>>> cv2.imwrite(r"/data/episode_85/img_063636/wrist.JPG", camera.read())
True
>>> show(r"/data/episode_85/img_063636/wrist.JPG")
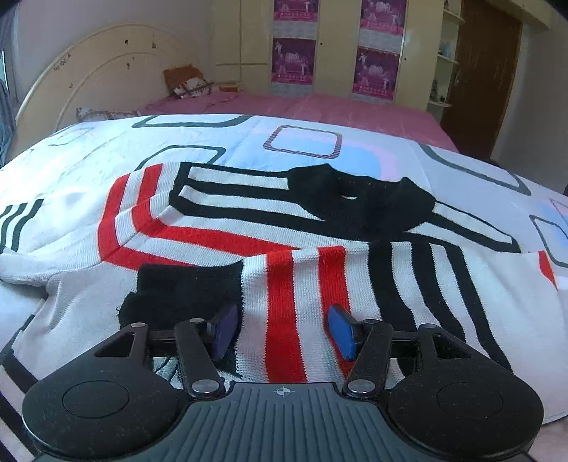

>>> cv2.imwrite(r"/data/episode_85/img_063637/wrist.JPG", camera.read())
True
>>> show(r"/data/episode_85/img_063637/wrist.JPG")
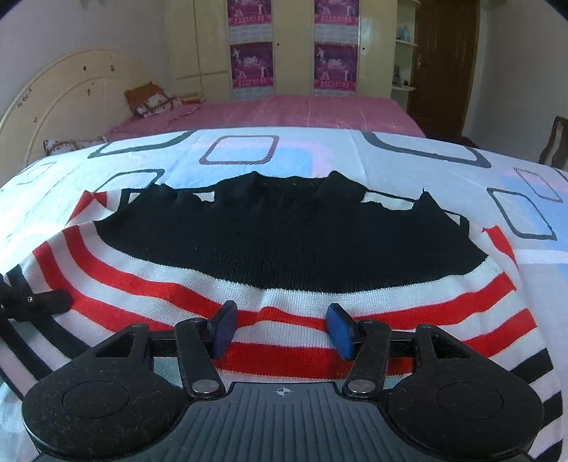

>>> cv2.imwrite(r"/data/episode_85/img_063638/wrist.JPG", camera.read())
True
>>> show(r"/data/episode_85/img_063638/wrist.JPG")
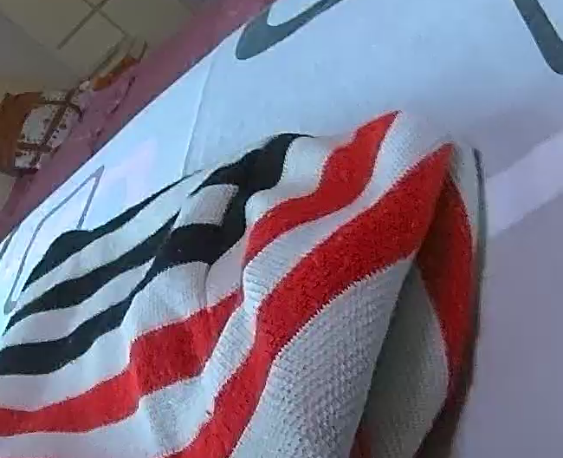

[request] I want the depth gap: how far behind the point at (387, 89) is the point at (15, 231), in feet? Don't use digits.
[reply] one foot
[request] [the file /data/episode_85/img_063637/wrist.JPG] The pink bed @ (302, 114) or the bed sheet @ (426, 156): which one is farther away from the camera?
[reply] the pink bed
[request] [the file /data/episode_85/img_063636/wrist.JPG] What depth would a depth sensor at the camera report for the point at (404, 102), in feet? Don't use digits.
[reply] seven feet
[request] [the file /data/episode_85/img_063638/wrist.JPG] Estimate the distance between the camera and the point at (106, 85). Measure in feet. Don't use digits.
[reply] seven feet
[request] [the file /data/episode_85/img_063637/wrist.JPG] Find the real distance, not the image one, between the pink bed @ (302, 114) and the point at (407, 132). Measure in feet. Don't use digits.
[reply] two feet
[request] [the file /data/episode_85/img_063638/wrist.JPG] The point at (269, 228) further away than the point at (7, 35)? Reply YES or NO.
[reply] NO
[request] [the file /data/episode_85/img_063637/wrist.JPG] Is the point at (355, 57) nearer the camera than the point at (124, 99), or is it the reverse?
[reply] the point at (124, 99)
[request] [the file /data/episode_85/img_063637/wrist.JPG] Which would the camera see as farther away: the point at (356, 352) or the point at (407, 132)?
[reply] the point at (407, 132)
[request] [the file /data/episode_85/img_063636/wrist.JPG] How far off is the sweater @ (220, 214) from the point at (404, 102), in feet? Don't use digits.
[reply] eight feet
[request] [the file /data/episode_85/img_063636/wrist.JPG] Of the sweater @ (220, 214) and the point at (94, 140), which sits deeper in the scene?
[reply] the point at (94, 140)
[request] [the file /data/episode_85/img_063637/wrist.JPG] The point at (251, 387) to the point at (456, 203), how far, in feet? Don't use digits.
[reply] one foot
